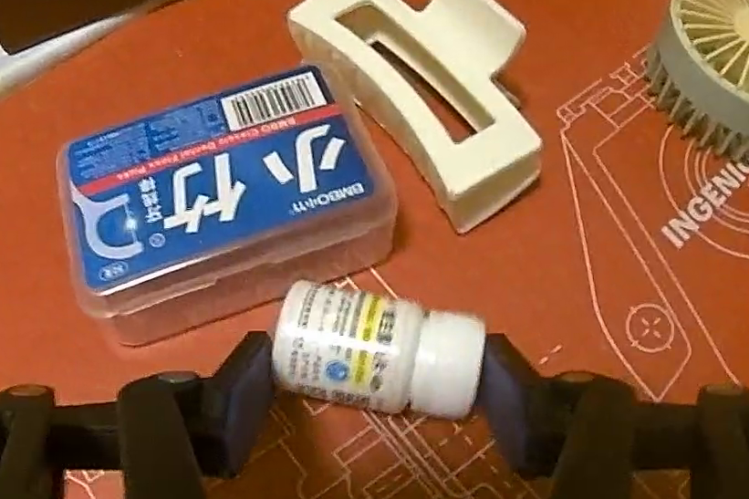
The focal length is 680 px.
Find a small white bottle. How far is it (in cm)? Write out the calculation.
Location: (375, 356)
Opposite edges: (365, 409), (391, 297)
Span in the image = sqrt((391 - 365)^2 + (409 - 297)^2) = 115 px
Actual span ≈ 2.6 cm
Depth = focal length * actual span / span in the image = 680 * 2.6 / 115 = 15.4 cm
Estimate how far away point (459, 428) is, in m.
0.16
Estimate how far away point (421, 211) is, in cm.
19.8
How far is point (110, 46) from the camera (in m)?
0.24
